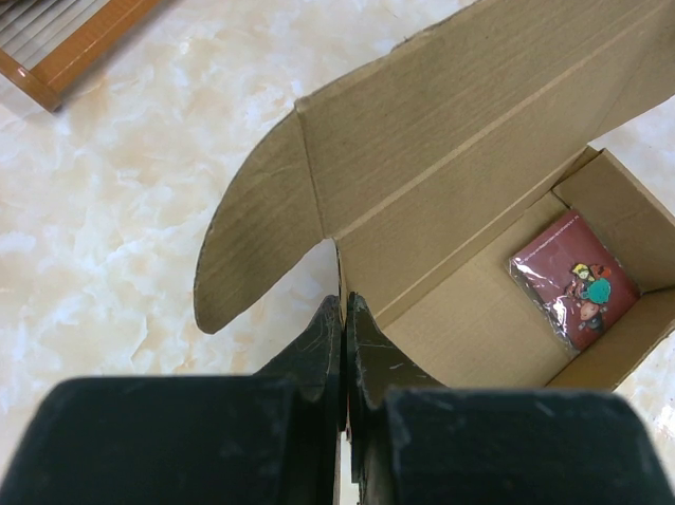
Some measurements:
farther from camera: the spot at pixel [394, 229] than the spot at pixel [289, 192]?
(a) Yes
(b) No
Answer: (a) Yes
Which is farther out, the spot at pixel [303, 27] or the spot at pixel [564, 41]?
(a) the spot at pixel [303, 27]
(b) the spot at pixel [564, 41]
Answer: (a) the spot at pixel [303, 27]
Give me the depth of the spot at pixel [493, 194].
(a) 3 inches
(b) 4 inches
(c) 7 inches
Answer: (c) 7 inches
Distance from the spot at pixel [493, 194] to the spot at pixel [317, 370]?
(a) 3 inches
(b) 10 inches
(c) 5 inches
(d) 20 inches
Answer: (c) 5 inches
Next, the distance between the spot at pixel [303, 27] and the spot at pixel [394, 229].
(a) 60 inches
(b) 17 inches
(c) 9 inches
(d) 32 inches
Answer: (c) 9 inches
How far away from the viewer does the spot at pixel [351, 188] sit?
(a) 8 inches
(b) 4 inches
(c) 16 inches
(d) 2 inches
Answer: (b) 4 inches
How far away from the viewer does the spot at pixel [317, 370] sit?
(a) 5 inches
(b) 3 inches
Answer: (b) 3 inches
